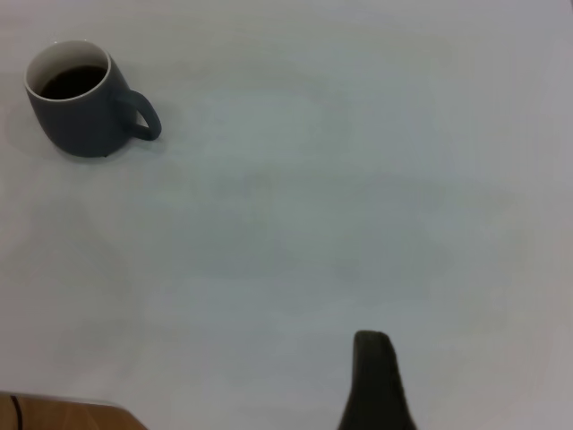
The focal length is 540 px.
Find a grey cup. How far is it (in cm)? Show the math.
Location: (81, 120)
Opposite edges: (48, 137), (122, 75)
Size in pixels = √((122 - 48)² + (137 - 75)²) = 97 px
True size ≈ 10.1 cm
Depth = focal length · true size / size in pixels = 540 · 10.1 / 97 = 56.2 cm
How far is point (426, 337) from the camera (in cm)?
48.0
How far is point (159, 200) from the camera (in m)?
0.547
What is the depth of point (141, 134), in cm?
57.5
